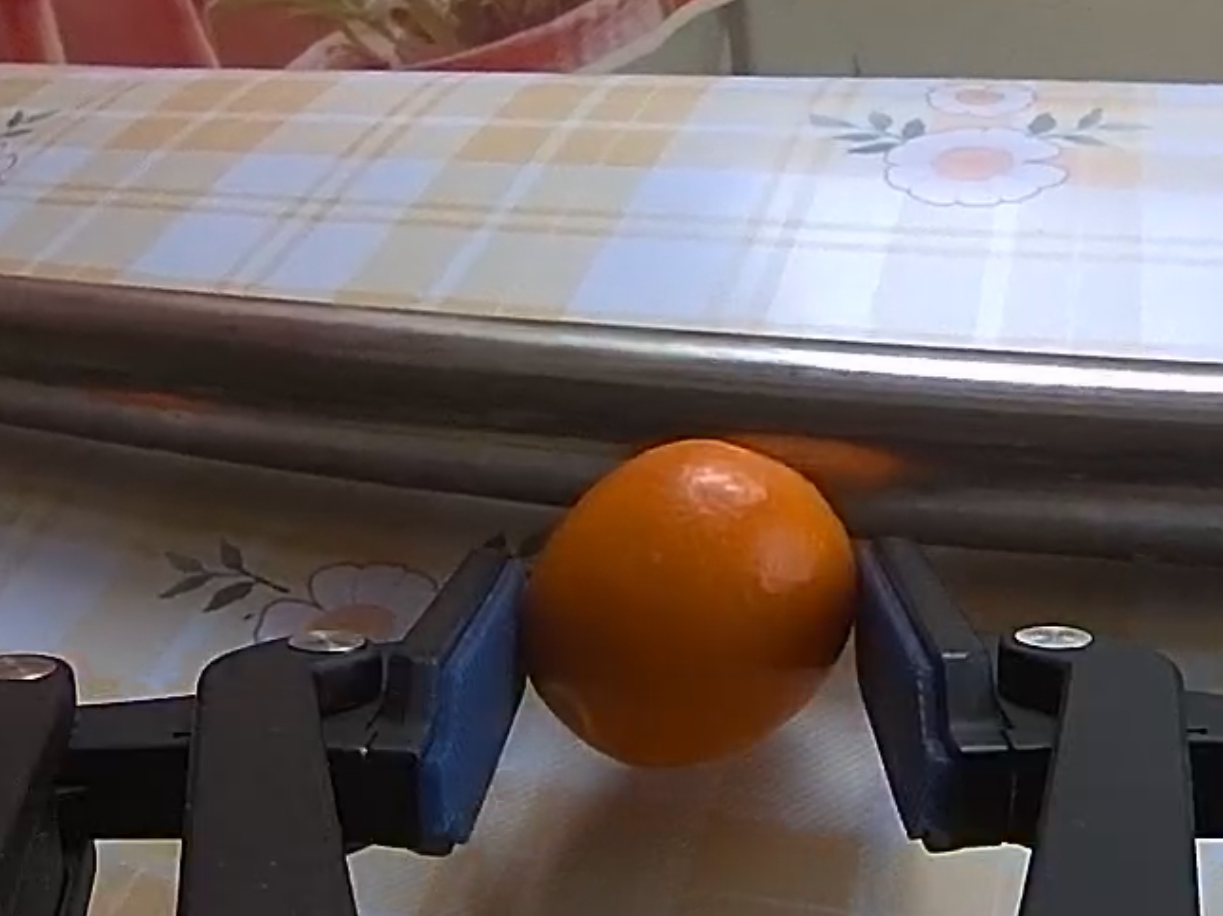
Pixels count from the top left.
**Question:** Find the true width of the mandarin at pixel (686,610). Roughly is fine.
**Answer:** About 4 cm

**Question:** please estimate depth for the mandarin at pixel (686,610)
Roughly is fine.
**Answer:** About 13 cm

